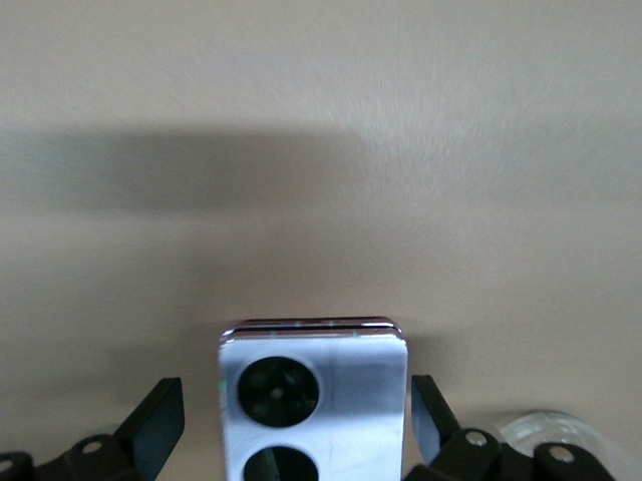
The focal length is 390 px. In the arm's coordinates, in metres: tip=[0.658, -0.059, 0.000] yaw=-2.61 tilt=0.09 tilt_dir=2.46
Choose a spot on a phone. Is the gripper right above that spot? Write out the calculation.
Phone: pixel (313, 388)
Spot straight below the gripper: (297, 383)
Offset right in the picture ≈ 0.007 m
Offset up in the picture ≈ 0.000 m
Picture right, in the arm's axes = (cos(yaw), sin(yaw)) = (cos(-2.61), sin(-2.61)) = (-0.862, -0.507)
Picture up, in the arm's axes = (-sin(yaw), cos(yaw)) = (0.507, -0.862)
Move = offset right × picture right + offset up × picture up = 0.007 × (-0.862, -0.507) + 0.000 × (0.507, -0.862) = (-0.006, -0.004) m
Target = tip + move = (0.658, -0.059) + (-0.006, -0.004) = (0.652, -0.063) m
Length of the move = √((-0.006)² + (-0.004)²) = 0.007 m
Lined up (within 0.02 m)? 0.007 < 0.02, so yes
